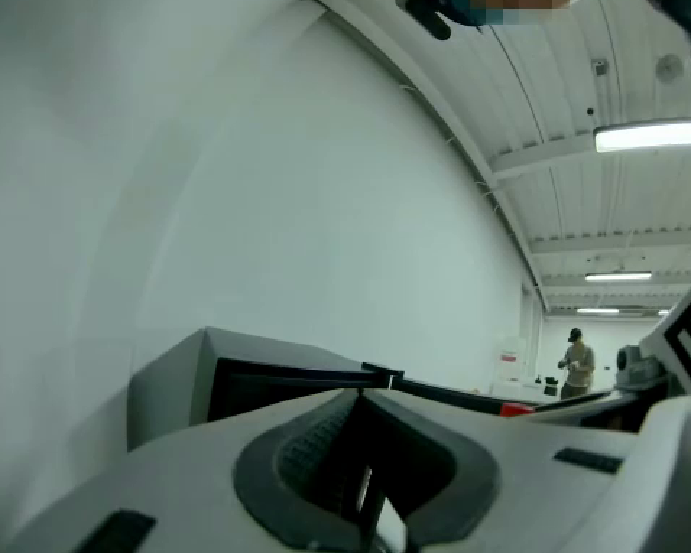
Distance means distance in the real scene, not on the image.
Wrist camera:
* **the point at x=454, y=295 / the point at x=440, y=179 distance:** 826 mm
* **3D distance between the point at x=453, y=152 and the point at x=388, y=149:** 917 mm
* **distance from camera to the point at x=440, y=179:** 1393 mm
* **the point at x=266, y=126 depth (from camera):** 674 mm
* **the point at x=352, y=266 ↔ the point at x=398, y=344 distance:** 467 mm
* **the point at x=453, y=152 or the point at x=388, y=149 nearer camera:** the point at x=388, y=149
